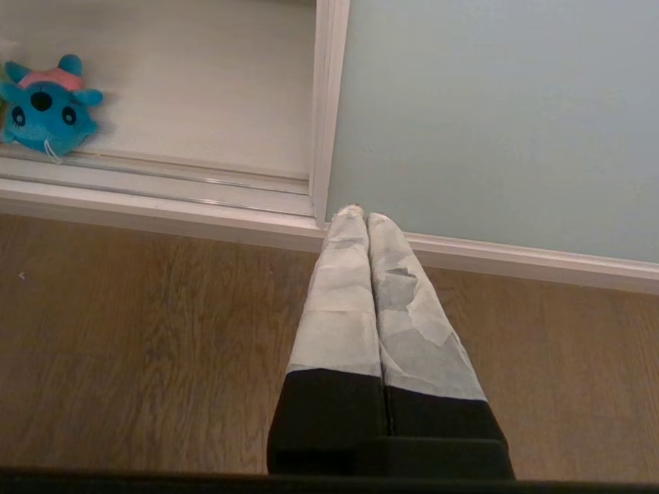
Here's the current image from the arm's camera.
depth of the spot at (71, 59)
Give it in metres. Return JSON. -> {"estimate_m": 0.747}
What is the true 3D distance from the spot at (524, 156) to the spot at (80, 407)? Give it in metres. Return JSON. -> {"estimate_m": 0.713}
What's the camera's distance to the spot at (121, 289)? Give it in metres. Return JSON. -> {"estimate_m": 0.733}
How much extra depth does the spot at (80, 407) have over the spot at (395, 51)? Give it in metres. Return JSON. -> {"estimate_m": 0.230}
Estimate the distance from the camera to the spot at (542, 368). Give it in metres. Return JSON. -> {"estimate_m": 0.786}
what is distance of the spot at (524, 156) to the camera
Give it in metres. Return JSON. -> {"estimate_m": 0.543}
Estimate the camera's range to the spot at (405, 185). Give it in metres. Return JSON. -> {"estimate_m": 0.619}
